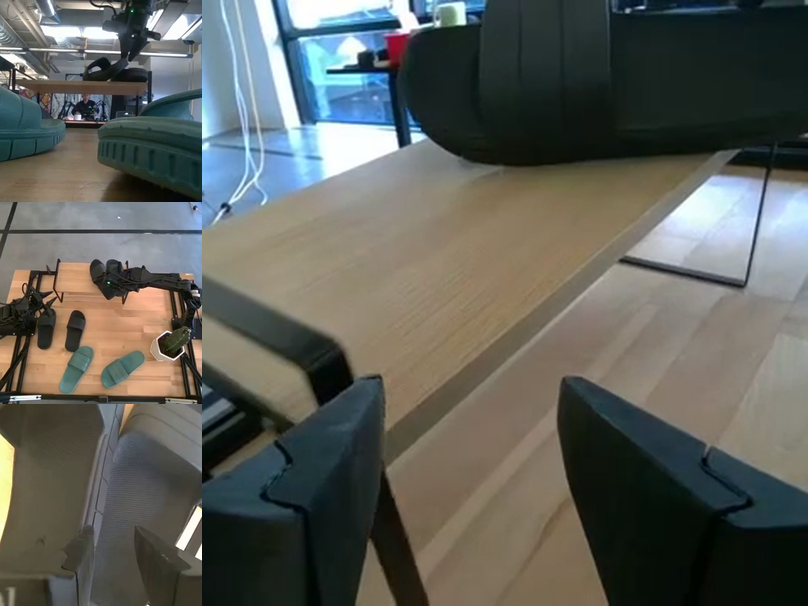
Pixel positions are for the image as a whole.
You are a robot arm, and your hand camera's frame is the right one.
how far away is the point at (304,125) from the shelf at (455,253)
(in centimeters) A rough figure will do. Reply in plain English.
Answer:
445cm or so.
Which has the lower depth value, the point at (500,41) or the point at (351,113)? Reply in plain English.
Answer:
The point at (500,41) sits closer.
Which is closer to where the photo was taken from, the shelf at (455,253) or the point at (206,104)? Reply in plain English.
Answer:
The shelf at (455,253) is nearer the lens.
Tell me whether the point at (528,362) is closer to the camera than the point at (625,511). (Y/N)
Answer:
N
